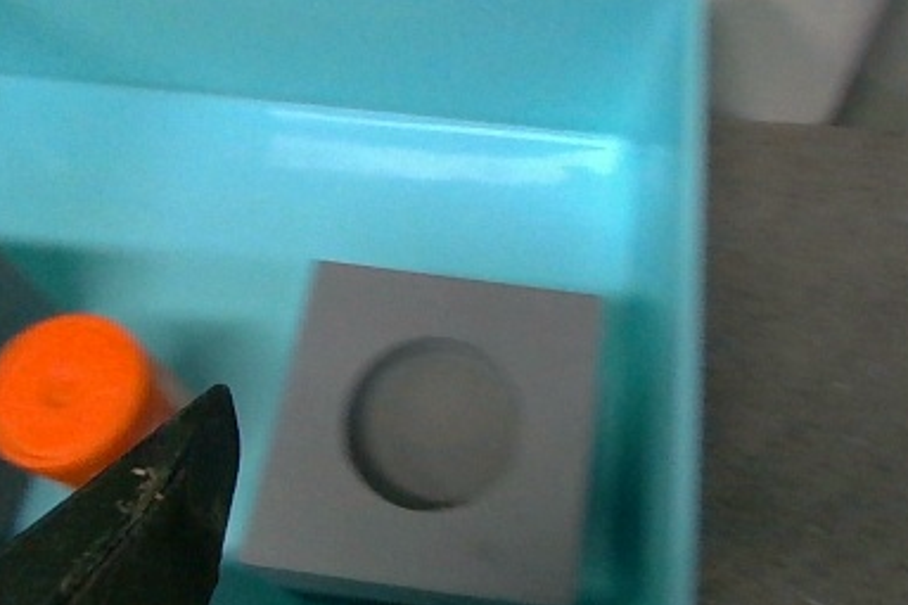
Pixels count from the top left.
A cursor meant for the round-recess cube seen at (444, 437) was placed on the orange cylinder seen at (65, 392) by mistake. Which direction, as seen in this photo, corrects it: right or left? right
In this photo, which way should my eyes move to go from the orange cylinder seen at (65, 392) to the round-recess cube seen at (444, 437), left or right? right
